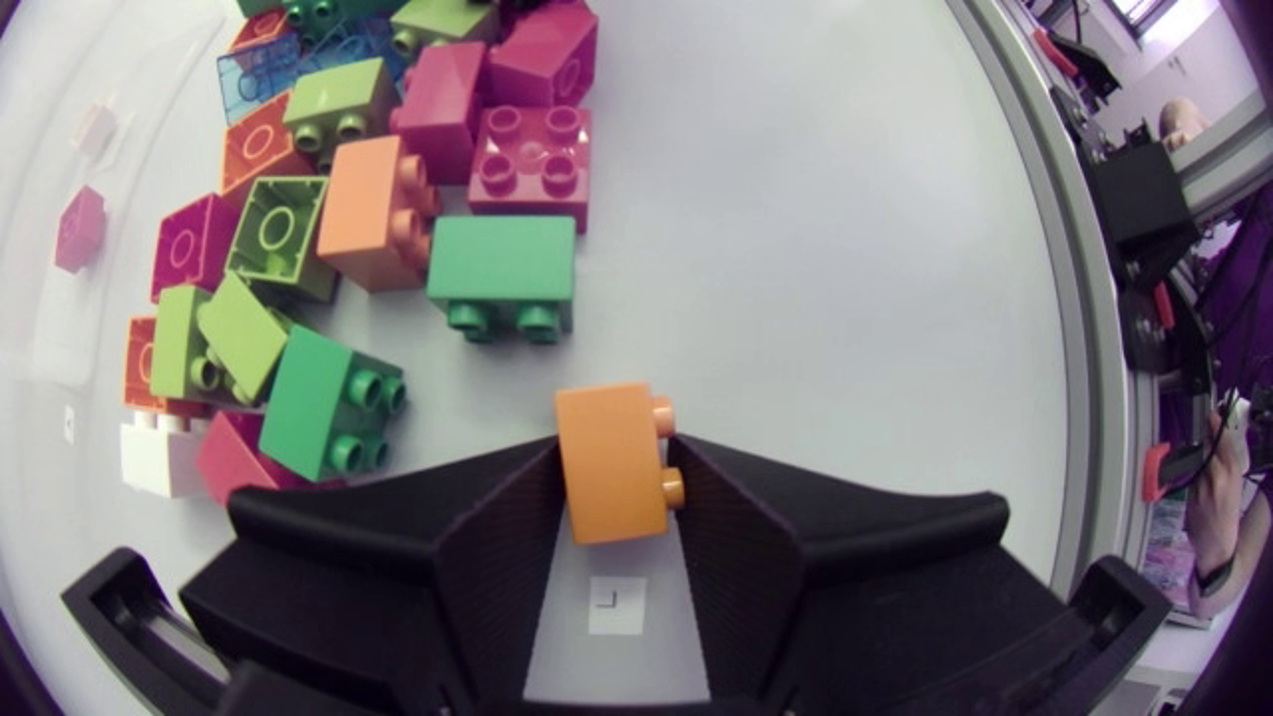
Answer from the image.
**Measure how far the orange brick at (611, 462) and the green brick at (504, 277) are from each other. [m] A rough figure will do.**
0.04

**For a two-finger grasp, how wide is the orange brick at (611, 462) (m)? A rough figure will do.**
0.02

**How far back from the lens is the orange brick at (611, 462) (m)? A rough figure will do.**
0.09

